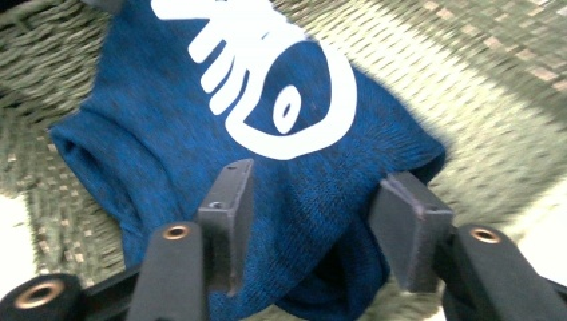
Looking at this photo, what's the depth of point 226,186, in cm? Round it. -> 8 centimetres
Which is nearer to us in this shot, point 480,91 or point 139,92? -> point 139,92
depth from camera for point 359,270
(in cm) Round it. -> 10 centimetres
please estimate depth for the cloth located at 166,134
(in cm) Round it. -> 16 centimetres
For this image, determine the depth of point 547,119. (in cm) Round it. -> 22 centimetres
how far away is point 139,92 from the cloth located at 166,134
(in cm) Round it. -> 4 centimetres
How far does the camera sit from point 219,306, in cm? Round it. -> 11 centimetres
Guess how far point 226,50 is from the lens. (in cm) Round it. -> 16 centimetres
